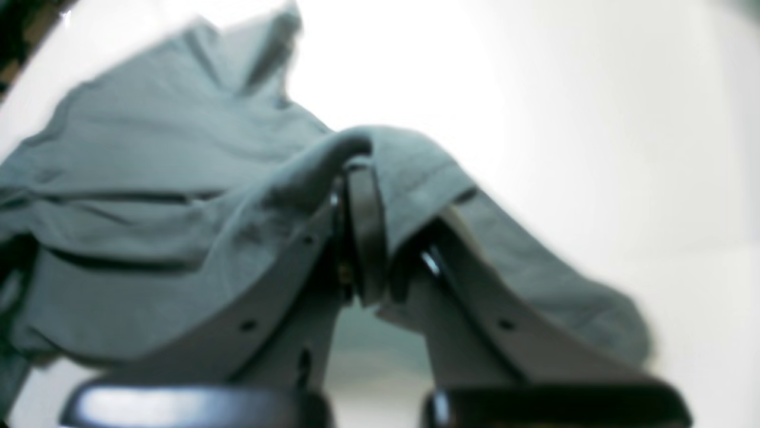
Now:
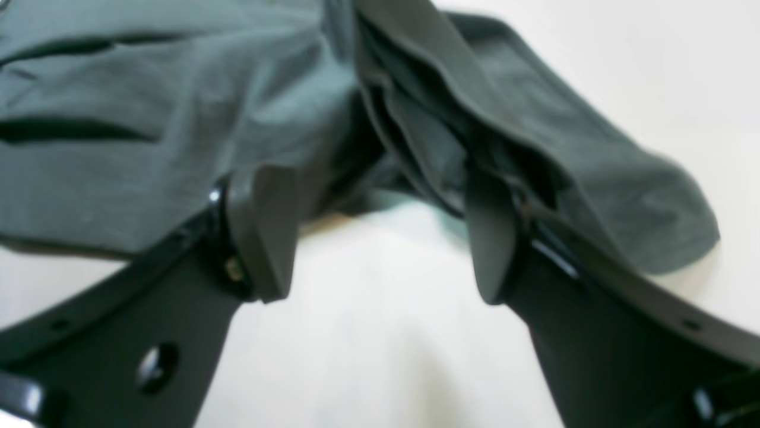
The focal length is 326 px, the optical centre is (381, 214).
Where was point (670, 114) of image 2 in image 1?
[613, 239]
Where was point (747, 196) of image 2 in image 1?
[681, 306]
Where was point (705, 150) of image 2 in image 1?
[644, 268]
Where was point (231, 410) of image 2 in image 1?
out of view
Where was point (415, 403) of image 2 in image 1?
out of view
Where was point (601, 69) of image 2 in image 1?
[557, 204]
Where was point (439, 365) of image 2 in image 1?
out of view
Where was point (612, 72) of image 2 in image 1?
[566, 206]
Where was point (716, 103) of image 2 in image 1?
[649, 230]
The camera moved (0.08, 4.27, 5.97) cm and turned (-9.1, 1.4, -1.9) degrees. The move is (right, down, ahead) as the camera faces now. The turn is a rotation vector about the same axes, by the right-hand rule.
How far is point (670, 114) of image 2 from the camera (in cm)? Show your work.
Same point in image 1: (613, 239)
Lens distortion: small
With the camera's turn undone = (613, 239) rotated by (9.1, -1.4, 1.9) degrees = (601, 195)
Shift in y = 195 - 114 = 81 px
Pixels from centre = 195 - 214 = -19 px
Depth = (focal length · move down - pixels from centre · move ahead) / shift = (326 · 4.27 - (-19) · 5.97) / 81 = (1392.02 - (-113.43)) / 81 = 1505.45 / 81 = 18.6 cm
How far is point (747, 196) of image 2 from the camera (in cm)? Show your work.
Same point in image 1: (681, 306)
Lens distortion: too large to triangulate
Depth ≈ 16.9 cm
